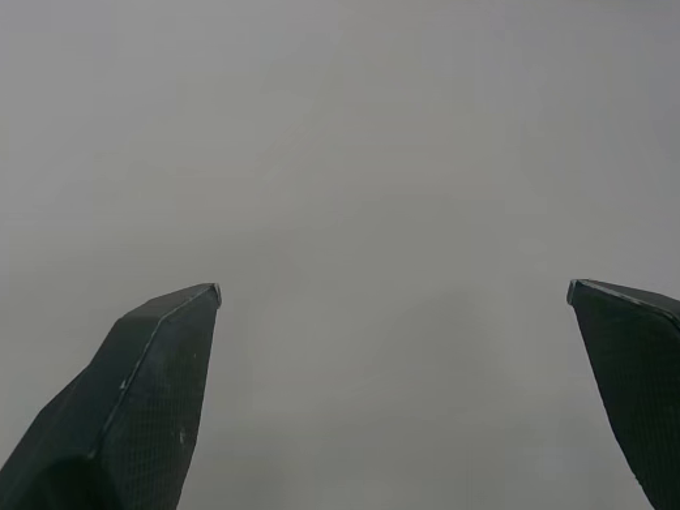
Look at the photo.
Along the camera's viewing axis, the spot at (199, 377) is 9 cm out.
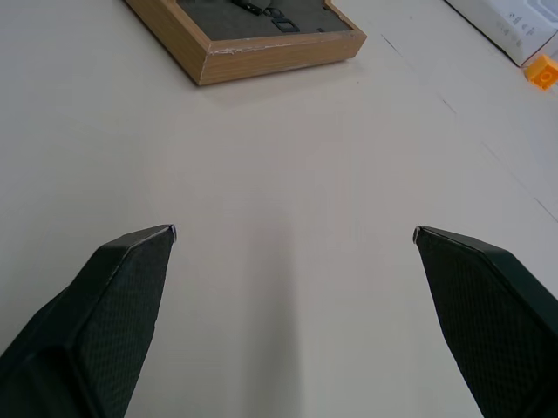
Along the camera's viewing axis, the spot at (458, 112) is 35 cm out.
